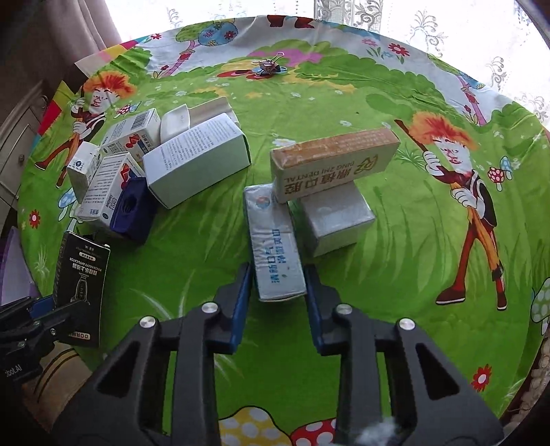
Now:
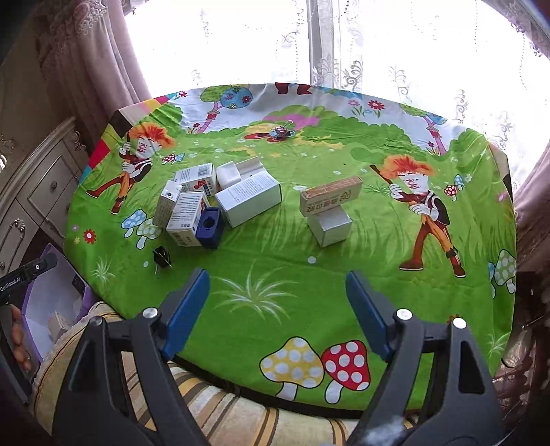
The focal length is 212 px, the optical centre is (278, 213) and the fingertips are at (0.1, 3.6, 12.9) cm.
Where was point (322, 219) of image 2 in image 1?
[316, 210]
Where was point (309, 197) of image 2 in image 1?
[288, 165]
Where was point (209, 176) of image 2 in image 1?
[144, 128]
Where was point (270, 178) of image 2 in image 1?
[229, 126]
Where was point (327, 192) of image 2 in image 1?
[330, 155]
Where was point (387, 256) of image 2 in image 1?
[420, 278]
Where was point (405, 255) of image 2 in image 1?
[446, 277]
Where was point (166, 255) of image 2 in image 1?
[89, 249]
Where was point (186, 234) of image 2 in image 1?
[98, 224]
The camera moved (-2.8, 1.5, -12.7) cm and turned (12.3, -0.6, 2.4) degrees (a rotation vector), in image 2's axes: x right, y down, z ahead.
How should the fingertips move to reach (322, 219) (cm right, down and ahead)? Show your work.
In image 1: (316, 210)
Lens distortion: small
Without the rotation = (316, 210) rotated by (-12.3, 0.6, -2.4) degrees = (320, 254)
Disparity in y = 254 - 219 = 35 px
Pixels from centre = 254 - 213 = 41 px
Depth = (focal length * move down - pixels from centre * move ahead) / disparity = (212 * 1.5 - 41 * (-12.7)) / 35 = (318 - (-520.7)) / 35 = 838.7 / 35 = 24.0 cm
Right of the camera = (x - centre x) * depth / focal length = (322 - 278) * 24.0 / 212 = 5.0 cm
Down from the camera = (y - centre y) * depth / focal length = (219 - 213) * 24.0 / 212 = 0.7 cm
Offset = (right, down, depth) - fingertips = (5.0, 0.7, 24.0) - (0.1, 3.6, 12.9) = (4.9, -2.9, 11.1) cm
Between the fingers? no
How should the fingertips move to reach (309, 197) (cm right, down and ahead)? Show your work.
In image 1: (288, 165)
Lens distortion: small
Without the rotation = (288, 165) rotated by (-12.3, 0.6, -2.4) degrees = (289, 211)
Disparity in x = 289 - 309 = -20 px
Pixels from centre = 289 - 278 = 11 px
Depth = (focal length * move right - pixels from centre * move ahead) / disparity = (212 * (-2.8) - 11 * (-12.7)) / (-20) = (-593.6 - (-139.7)) / (-20) = -453.9 / (-20) = 22.7 cm
Right of the camera = (x - centre x) * depth / focal length = (309 - 278) * 22.7 / 212 = 3.3 cm
Down from the camera = (y - centre y) * depth / focal length = (197 - 213) * 22.7 / 212 = -1.7 cm
Offset = (right, down, depth) - fingertips = (3.3, -1.7, 22.7) - (0.1, 3.6, 12.9) = (3.2, -5.3, 9.8) cm
Between the fingers? no
